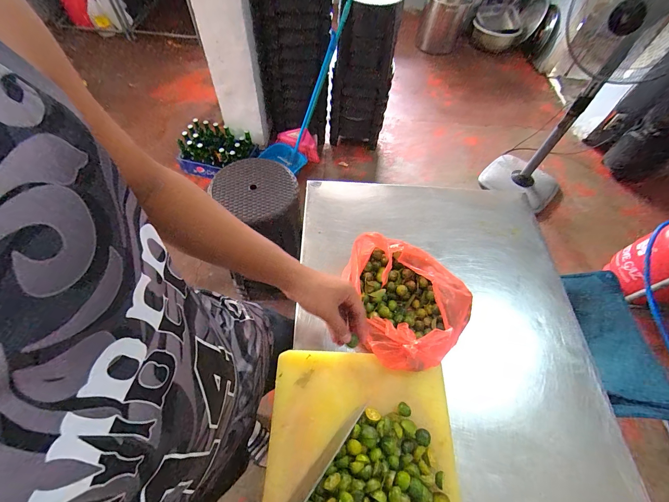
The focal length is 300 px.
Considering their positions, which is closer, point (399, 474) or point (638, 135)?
point (399, 474)

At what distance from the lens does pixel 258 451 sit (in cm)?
112.3

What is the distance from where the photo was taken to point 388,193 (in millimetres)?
793

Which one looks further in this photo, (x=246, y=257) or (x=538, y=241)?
(x=538, y=241)

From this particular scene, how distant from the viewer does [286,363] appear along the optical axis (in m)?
0.546

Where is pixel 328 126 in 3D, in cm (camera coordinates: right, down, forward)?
(-3.9, -84.3, 204.3)

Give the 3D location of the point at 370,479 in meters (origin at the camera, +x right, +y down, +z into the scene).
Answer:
(0.053, 0.340, 0.447)

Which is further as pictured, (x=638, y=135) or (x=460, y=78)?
(x=460, y=78)

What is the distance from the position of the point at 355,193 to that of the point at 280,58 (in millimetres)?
1255

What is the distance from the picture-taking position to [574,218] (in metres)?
1.709

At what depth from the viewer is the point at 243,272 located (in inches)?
18.01

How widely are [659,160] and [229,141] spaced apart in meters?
2.392

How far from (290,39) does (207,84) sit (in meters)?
1.031

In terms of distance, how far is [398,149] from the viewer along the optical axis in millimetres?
2073

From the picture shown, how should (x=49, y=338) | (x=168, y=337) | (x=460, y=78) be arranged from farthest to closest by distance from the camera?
(x=460, y=78) → (x=168, y=337) → (x=49, y=338)

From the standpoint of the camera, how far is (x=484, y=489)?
487 mm

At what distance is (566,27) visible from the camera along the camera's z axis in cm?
202.6

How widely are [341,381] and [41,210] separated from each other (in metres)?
0.489

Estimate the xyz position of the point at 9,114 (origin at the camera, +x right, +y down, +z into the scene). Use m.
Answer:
(-0.157, -0.066, 0.145)

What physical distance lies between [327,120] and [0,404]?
209.8cm

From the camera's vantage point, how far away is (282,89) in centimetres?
173.3

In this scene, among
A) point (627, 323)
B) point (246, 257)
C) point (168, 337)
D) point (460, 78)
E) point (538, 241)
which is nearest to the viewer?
point (168, 337)

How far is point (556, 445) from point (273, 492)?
1.579 feet
